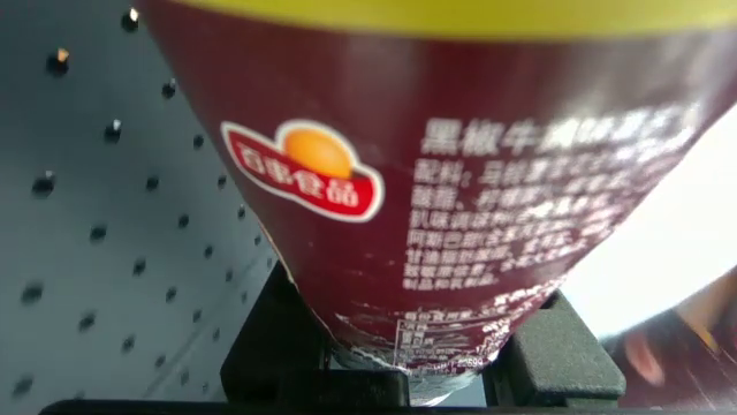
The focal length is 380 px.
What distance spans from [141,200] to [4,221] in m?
0.039

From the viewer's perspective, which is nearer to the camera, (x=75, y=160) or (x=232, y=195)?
(x=75, y=160)

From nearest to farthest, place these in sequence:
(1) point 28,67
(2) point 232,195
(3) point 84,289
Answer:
(1) point 28,67 → (3) point 84,289 → (2) point 232,195

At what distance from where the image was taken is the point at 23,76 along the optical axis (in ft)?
0.318

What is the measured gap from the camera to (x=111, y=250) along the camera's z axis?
0.133 metres

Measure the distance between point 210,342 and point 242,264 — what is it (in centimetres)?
4.5

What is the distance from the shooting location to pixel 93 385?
5.71 inches

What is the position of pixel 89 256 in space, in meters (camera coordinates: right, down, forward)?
(-0.095, 0.015, 0.127)

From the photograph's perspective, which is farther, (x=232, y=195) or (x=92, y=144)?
(x=232, y=195)

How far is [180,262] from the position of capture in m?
0.163

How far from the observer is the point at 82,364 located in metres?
0.138

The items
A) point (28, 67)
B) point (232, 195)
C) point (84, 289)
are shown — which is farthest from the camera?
point (232, 195)

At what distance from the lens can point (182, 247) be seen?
162mm

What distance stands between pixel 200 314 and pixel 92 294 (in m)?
0.060

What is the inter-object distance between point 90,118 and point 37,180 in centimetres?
2.3

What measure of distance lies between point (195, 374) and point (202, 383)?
0.040 feet

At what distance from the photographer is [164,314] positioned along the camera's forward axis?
0.542 ft

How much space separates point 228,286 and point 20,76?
127 millimetres

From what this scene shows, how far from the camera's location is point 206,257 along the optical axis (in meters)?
0.178

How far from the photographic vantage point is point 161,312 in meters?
0.164

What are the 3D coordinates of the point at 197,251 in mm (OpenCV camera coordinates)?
(-78, 18, 171)

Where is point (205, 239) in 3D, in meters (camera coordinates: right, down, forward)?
(-0.075, 0.012, 0.173)

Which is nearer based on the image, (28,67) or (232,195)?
(28,67)
